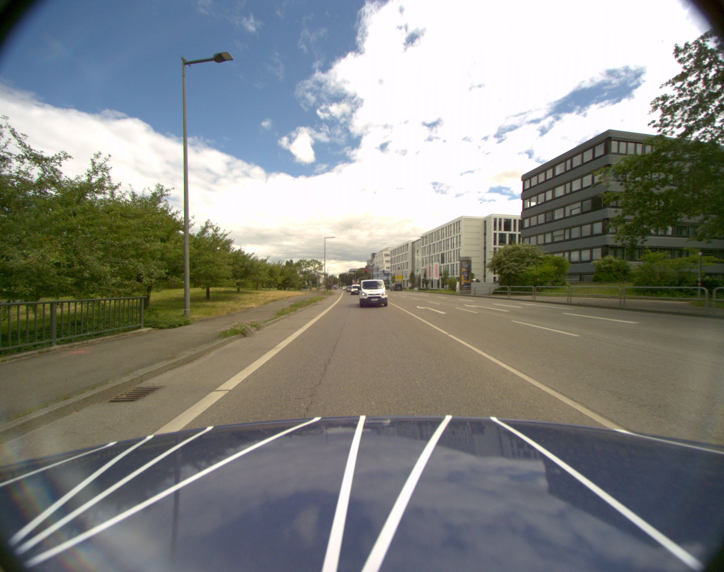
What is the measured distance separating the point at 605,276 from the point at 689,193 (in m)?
17.3

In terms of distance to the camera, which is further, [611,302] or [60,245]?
[611,302]

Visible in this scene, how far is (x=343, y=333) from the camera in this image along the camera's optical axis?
8.99m

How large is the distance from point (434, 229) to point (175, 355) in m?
78.4

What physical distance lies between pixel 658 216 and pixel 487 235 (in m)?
51.2

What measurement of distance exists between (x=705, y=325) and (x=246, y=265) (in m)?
25.8

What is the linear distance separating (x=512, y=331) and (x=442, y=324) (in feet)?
8.23

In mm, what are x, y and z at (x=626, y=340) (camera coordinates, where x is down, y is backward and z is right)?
(1380, -6798, 7035)

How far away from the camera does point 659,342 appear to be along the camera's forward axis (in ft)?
21.1

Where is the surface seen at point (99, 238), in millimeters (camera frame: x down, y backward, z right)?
(-1710, -8560, -8870)

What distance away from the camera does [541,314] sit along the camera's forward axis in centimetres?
1235

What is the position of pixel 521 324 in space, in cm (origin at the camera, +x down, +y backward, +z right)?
(137, -964, 601)

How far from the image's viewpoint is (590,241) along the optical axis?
33.8m

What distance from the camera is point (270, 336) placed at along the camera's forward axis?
8.81 metres

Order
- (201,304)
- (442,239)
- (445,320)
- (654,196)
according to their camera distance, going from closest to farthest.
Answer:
(445,320)
(654,196)
(201,304)
(442,239)

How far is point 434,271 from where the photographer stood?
59.3m

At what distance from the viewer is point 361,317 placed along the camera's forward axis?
12765 mm

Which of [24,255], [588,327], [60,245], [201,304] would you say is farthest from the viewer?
[201,304]

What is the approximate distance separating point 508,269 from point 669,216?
1358 cm

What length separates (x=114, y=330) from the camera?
771 centimetres

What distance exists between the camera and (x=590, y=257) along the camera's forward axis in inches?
1351

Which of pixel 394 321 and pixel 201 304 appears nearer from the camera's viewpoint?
pixel 394 321

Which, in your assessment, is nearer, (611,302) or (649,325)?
(649,325)
